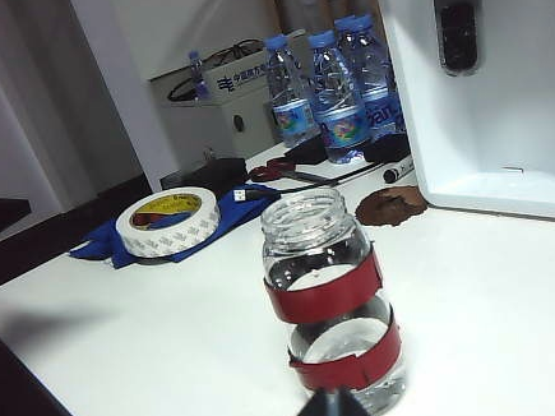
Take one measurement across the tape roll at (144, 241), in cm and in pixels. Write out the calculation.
Actual size ≈ 10.9 cm
Edges: (122, 237), (216, 206)
Size in pixels = √((216 - 122)² + (237 - 206)²) = 99 px
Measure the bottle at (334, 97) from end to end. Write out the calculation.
Actual size ≈ 16.0 cm
Edges: (314, 34), (354, 157)
Size in pixels = √((354 - 314)² + (157 - 34)²) = 129 px
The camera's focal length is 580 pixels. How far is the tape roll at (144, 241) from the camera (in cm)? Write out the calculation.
Depth = focal length · actual size / size in pixels = 580 · 10.9 / 99 = 63.9 cm
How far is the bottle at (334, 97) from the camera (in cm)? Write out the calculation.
Depth = focal length · actual size / size in pixels = 580 · 16.0 / 129 = 71.9 cm
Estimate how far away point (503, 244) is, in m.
0.46
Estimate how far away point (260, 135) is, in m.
2.35
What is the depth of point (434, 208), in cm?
55.7
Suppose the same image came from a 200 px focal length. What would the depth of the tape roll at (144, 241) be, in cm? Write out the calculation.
Depth = focal length · actual size / size in pixels = 200 · 10.9 / 99 = 22.0 cm
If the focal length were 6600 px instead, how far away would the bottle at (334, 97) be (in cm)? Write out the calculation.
Depth = focal length · actual size / size in pixels = 6600 · 16.0 / 129 = 818.6 cm
